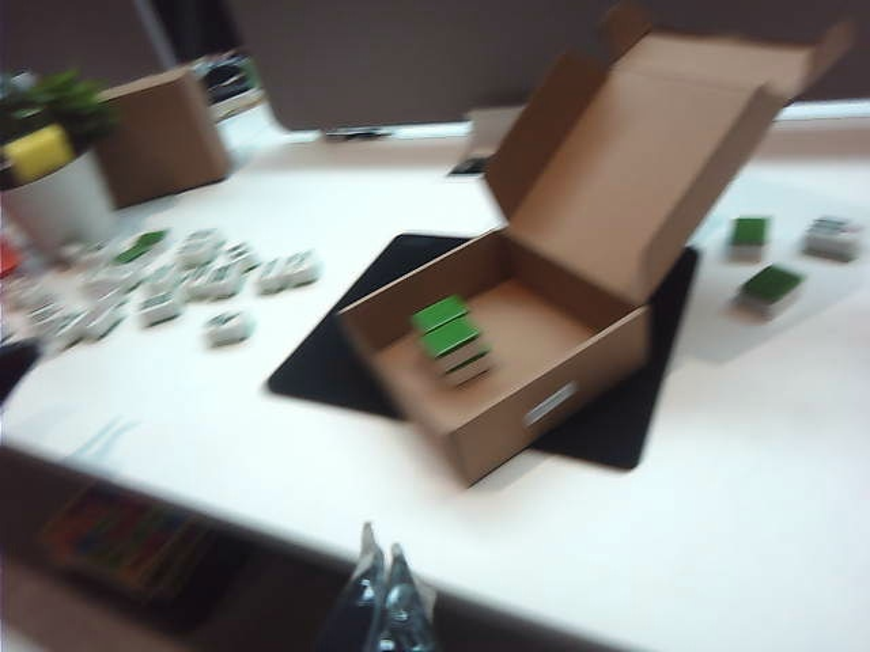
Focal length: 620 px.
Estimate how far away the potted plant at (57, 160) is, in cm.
91.6
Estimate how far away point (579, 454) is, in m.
0.46
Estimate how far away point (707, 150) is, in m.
0.50
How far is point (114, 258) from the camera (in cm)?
88.8
